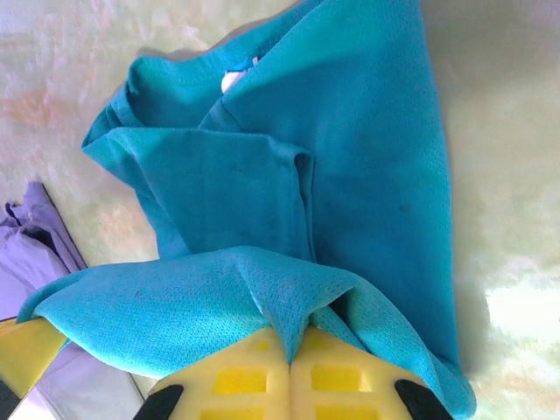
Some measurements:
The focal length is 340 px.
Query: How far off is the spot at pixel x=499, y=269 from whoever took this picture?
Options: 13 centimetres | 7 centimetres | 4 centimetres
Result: 13 centimetres
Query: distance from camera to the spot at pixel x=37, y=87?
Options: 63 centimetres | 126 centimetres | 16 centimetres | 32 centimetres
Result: 32 centimetres
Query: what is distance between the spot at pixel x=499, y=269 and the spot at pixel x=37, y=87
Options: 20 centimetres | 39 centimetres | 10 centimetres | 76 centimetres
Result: 39 centimetres
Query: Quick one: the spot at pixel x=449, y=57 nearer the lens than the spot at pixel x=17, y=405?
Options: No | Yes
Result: Yes
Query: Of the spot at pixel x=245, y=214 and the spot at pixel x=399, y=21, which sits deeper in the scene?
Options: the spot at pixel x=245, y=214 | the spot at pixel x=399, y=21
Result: the spot at pixel x=245, y=214
